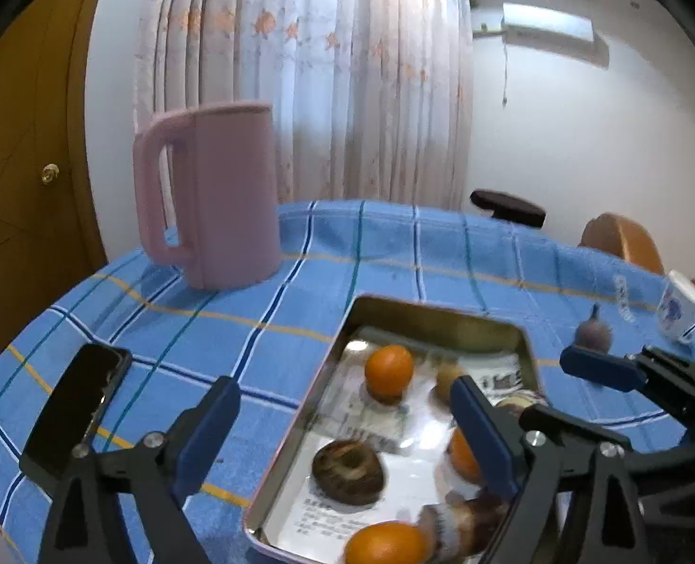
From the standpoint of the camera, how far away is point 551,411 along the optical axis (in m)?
0.086

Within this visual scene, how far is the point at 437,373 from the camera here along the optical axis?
0.719 feet

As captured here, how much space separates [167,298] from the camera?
29.1 centimetres

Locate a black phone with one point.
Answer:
(75, 405)

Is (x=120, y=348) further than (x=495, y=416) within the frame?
Yes

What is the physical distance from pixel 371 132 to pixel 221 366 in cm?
132.2

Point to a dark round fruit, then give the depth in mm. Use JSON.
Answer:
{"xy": [348, 472], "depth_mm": 126}

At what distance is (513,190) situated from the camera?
2136 mm

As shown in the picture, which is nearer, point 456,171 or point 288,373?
point 288,373

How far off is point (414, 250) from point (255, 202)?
21.8 cm

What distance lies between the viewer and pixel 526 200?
6.439 feet

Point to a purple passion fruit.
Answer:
(593, 333)

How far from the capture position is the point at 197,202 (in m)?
0.267

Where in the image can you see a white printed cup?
[681,311]

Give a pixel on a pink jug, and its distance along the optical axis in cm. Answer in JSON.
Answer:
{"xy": [210, 193], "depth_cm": 26.6}

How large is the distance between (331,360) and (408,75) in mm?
1715

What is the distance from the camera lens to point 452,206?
226.5cm

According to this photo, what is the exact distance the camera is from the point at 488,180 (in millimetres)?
2231

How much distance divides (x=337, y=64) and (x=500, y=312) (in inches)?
47.91

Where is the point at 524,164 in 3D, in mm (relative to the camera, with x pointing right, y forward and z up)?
(1508, 1992, 1030)

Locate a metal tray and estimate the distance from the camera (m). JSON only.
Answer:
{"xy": [428, 314], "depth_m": 0.230}

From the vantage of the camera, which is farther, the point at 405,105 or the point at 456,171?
the point at 456,171

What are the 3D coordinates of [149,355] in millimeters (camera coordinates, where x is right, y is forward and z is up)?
(-179, 210, -63)
